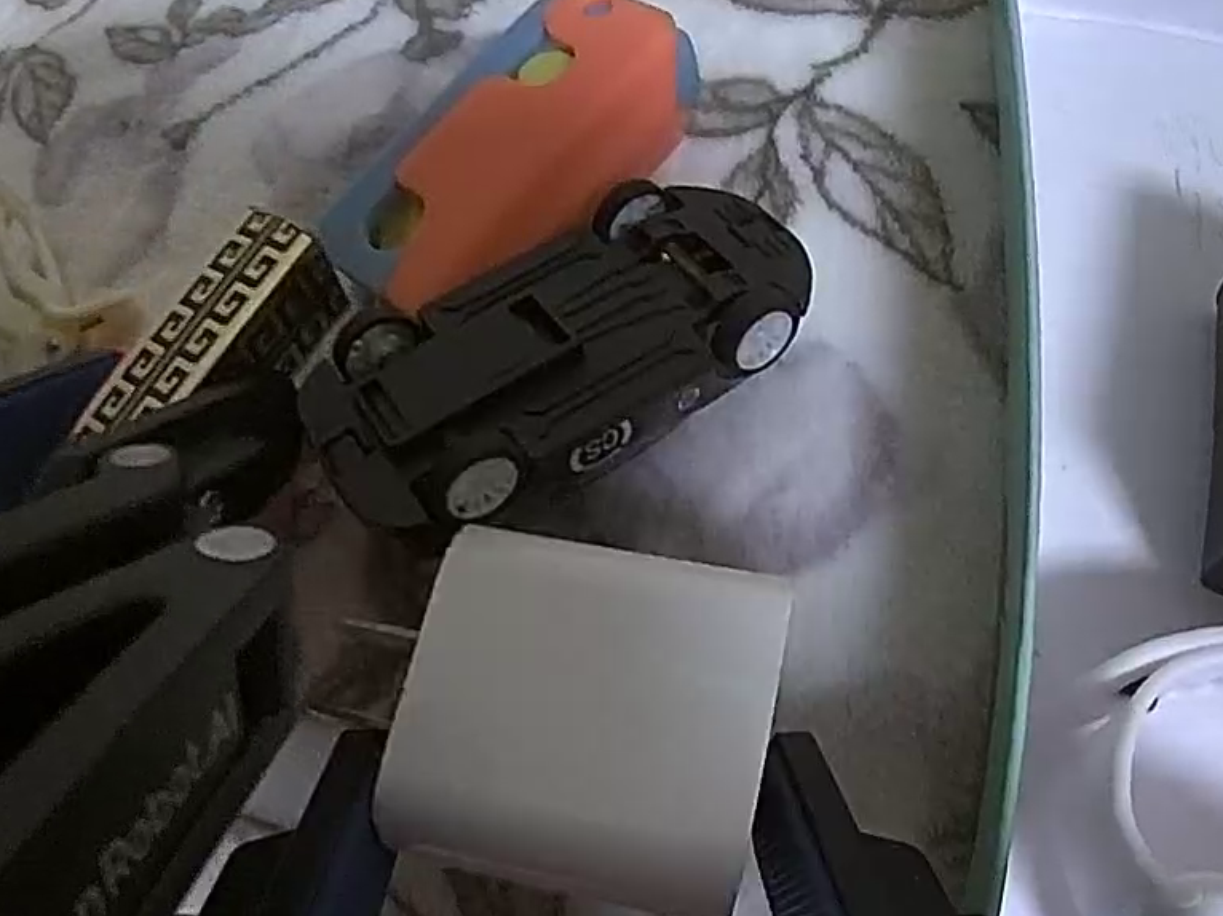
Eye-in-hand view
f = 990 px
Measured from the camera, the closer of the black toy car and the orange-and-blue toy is the black toy car.
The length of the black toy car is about 7.2 centimetres.
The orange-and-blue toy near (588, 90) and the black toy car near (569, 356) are 5.2 centimetres apart.
